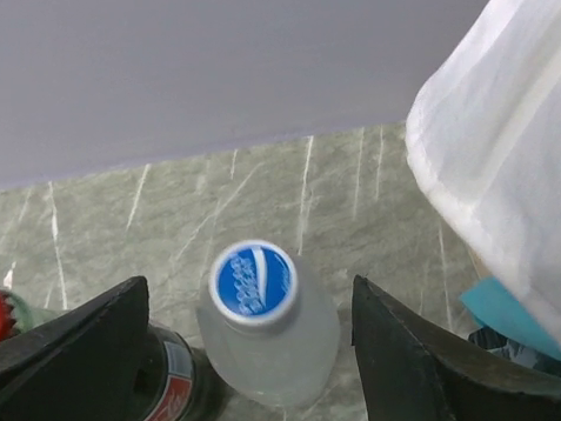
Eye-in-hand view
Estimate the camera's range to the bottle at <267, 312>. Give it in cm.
Approximately 15 centimeters.
